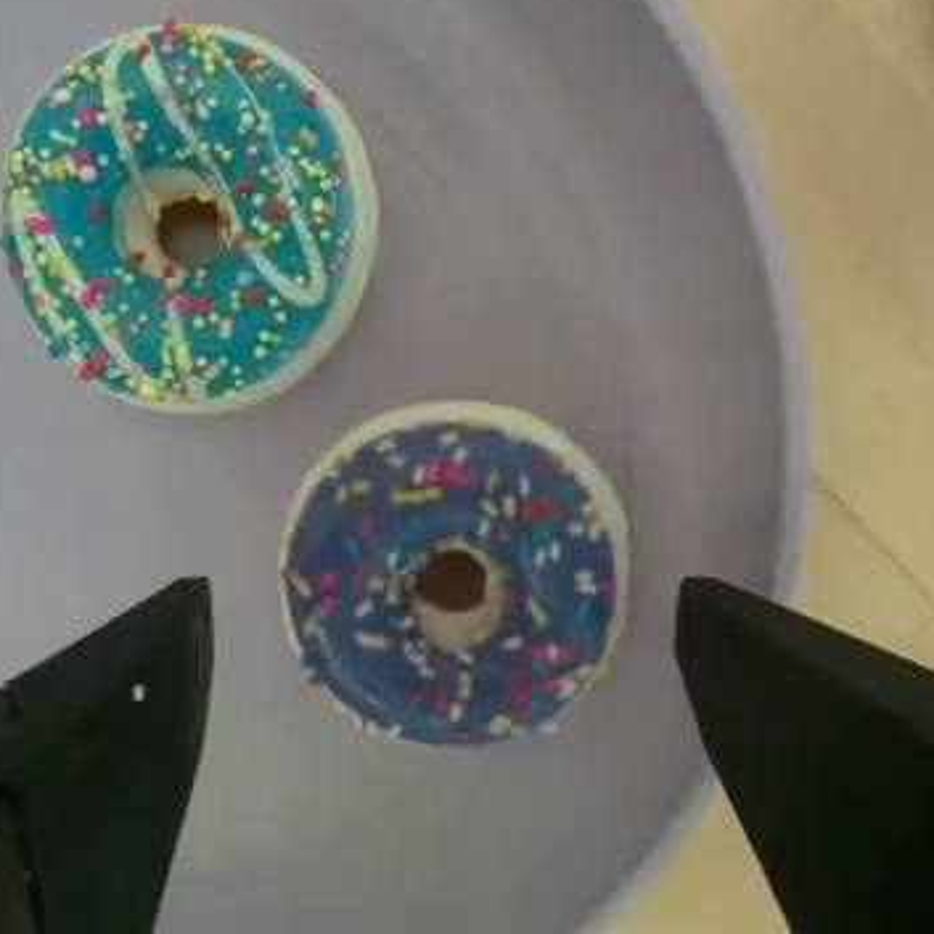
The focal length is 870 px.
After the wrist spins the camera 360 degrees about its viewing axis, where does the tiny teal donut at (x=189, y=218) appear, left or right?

left

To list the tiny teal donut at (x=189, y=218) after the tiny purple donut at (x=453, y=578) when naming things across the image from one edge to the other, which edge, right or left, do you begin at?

right

